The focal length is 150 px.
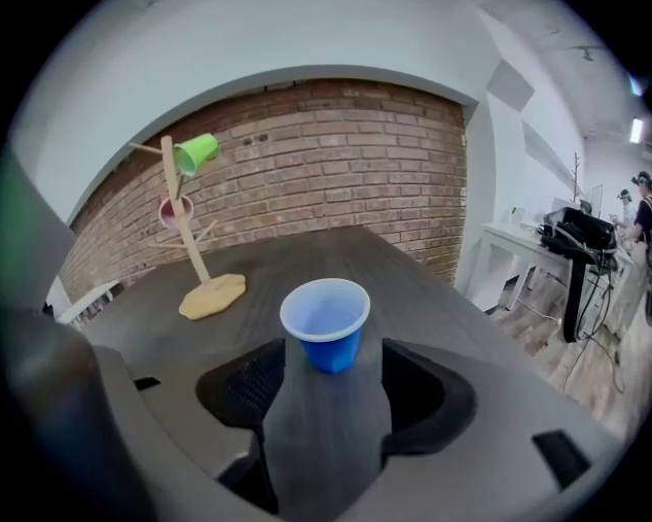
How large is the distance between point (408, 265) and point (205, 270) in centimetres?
44.5

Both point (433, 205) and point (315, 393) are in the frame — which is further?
point (433, 205)

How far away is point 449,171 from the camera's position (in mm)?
656

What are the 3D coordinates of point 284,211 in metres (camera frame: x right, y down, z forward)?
(-0.189, -0.224, 0.678)

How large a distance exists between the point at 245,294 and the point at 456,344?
14.26 inches

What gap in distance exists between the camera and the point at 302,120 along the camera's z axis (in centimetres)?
53.2

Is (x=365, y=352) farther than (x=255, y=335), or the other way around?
(x=255, y=335)

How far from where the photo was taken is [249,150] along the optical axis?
55.7cm

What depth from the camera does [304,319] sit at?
150 millimetres

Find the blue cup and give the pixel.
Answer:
(326, 324)

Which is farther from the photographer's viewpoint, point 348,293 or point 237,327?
point 237,327

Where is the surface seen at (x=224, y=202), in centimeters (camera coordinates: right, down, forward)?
(-46.9, -27.2, 62.7)

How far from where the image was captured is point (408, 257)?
0.355 m

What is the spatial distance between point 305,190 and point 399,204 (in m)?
0.462

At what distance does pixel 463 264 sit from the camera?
0.832 meters

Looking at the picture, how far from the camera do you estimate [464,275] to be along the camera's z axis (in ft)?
2.725

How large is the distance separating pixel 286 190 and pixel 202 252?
550mm

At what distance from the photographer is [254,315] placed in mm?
240
